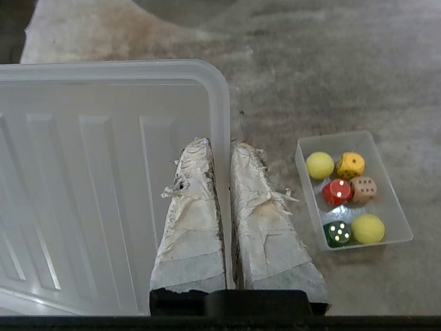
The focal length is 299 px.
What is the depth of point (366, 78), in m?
0.888
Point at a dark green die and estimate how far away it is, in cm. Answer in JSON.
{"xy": [337, 233], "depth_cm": 64.2}
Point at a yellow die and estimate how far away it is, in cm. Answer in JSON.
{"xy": [350, 165], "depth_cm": 70.5}
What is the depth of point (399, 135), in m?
0.797
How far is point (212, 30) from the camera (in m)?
1.019
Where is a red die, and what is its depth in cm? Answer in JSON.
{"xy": [336, 192], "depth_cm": 68.1}
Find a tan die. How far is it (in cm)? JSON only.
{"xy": [363, 190], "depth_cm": 68.0}
